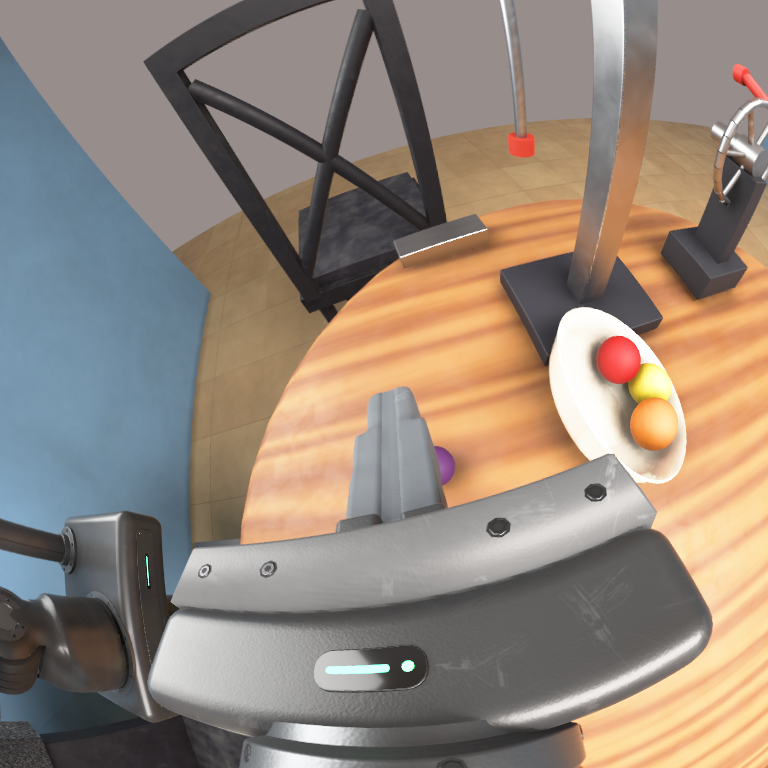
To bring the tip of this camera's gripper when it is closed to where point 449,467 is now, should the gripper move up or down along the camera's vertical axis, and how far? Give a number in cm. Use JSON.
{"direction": "down", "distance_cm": 6.8}

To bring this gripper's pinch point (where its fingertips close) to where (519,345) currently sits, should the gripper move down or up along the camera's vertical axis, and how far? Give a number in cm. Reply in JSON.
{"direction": "up", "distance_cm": 5.7}

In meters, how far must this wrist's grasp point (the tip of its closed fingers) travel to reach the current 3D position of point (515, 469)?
0.22

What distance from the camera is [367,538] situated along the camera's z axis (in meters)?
0.07

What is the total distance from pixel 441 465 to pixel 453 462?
17 millimetres

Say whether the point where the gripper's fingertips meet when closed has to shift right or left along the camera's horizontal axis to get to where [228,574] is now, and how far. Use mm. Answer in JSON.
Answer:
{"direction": "left", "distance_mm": 42}

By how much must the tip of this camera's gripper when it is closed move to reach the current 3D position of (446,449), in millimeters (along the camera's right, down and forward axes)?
(62, 59, 191)

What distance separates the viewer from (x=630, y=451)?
0.867ft

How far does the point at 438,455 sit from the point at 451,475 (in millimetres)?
25

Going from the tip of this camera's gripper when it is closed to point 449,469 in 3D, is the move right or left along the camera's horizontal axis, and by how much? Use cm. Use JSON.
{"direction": "right", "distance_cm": 5.7}

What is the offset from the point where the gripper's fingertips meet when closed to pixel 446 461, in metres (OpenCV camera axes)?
(0.054, 0.063, 0.151)

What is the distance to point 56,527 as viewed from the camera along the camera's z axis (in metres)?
0.60

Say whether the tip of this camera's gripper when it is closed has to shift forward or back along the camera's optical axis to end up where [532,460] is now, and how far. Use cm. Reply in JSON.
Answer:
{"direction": "forward", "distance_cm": 16.0}

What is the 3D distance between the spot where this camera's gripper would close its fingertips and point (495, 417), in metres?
0.23

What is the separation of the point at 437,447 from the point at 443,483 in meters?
0.04

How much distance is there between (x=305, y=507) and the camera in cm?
35.7

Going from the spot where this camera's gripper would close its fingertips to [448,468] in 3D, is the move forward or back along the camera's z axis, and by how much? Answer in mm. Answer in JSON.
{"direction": "forward", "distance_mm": 150}

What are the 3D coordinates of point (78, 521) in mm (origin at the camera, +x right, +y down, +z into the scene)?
(-536, 241, 369)

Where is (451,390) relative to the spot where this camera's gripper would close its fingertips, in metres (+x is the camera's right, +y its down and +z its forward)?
(0.072, -0.004, 0.220)

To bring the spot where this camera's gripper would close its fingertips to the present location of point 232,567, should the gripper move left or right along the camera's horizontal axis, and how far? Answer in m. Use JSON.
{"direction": "left", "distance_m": 0.042}
